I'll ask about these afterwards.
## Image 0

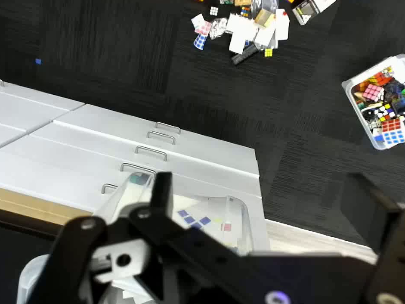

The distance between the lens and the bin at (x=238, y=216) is 21 inches.
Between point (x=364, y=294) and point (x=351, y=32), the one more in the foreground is point (x=364, y=294).
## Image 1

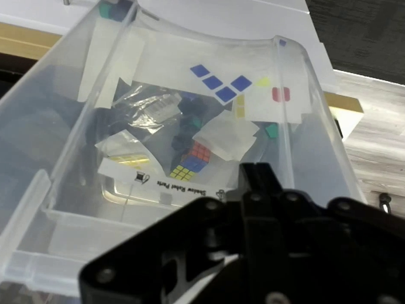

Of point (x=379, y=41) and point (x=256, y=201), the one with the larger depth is point (x=379, y=41).
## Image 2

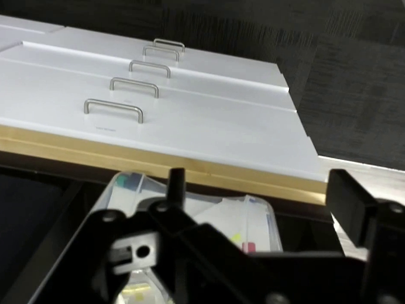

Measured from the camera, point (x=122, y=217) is 5 inches away.
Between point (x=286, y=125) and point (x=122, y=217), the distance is 24 inches.
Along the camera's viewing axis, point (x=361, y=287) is 3 inches out.
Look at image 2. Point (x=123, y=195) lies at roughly 12 inches from the camera.
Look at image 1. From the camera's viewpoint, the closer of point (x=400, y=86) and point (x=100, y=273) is point (x=100, y=273).
